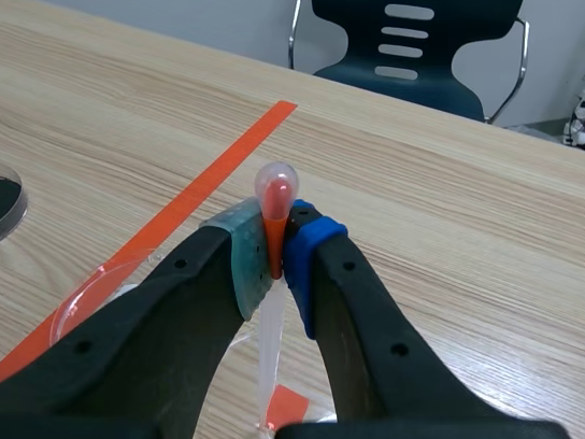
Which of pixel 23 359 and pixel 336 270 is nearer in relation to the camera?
pixel 336 270

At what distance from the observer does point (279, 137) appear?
37.0 cm

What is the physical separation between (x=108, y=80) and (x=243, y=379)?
344 mm

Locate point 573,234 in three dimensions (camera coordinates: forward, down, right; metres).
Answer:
(0.298, 0.011, 0.209)

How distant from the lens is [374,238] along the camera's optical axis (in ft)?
0.954

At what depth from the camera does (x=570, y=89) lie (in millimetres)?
1389

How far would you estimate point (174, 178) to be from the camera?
0.328 metres

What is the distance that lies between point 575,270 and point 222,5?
0.975 metres

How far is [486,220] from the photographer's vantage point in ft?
1.002

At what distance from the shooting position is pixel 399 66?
3.393 ft

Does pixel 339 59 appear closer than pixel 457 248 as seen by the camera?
No

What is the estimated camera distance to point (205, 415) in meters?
0.209

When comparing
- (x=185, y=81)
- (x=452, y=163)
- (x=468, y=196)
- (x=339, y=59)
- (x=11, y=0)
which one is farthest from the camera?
(x=339, y=59)

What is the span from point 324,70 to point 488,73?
1.623 feet

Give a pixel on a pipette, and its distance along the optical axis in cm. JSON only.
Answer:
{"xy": [275, 184], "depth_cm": 10.9}

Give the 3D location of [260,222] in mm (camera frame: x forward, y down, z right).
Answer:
(116, 1, -8)

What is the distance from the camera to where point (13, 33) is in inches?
19.43

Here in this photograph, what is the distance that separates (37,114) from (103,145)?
0.083m
